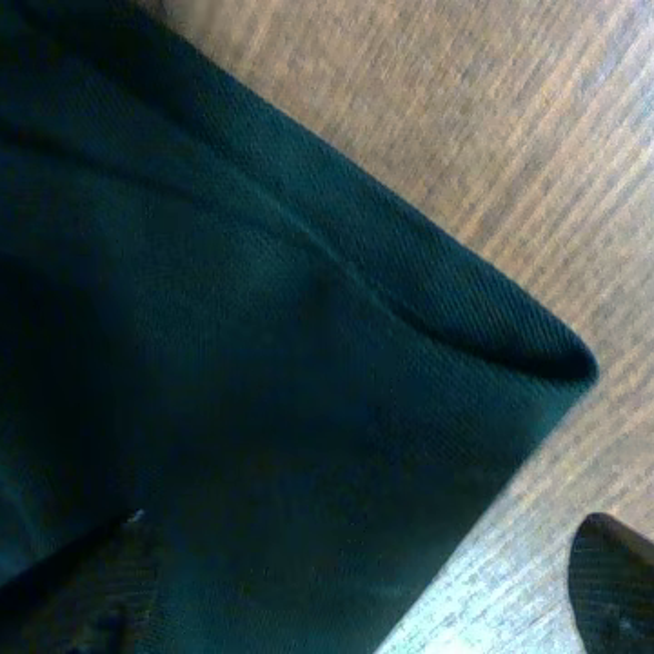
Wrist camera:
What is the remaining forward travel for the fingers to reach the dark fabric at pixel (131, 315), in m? 0.029 m.
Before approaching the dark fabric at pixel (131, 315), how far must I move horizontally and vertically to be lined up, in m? Left: 0.043 m, up: 0.027 m.
